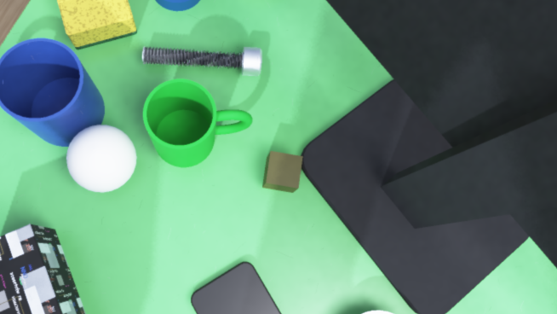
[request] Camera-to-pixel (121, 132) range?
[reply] It's roughly 45.5 cm from the lens.
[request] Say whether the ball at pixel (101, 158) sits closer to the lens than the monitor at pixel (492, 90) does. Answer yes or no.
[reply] no
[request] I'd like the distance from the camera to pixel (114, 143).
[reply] About 43.8 cm.
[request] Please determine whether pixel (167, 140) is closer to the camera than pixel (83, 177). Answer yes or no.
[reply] no
